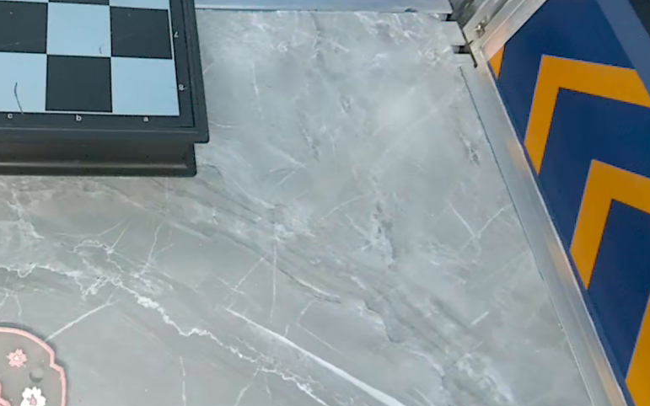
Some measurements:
(1) Is point (35,4) more than 60 centimetres from where the picture was taken?
Solution: Nope
(2) From the camera, how far is point (287,287)?
Solution: Approximately 32.1 centimetres
(3) Point (96,96) or point (343,0): which one is farther away from the camera?
Solution: Point (343,0)
(4) Estimate the real-world distance between point (287,287) and point (588,184).
Solution: Approximately 23.7 centimetres
(5) Estimate how far point (244,23) lies from point (96,96) in the physical scene.
Solution: Approximately 14.2 centimetres
(6) From the camera's point of view, is point (588,184) more than 100 centimetres away?
Solution: Nope
(7) Estimate depth: point (351,280).
Solution: Approximately 33.9 centimetres
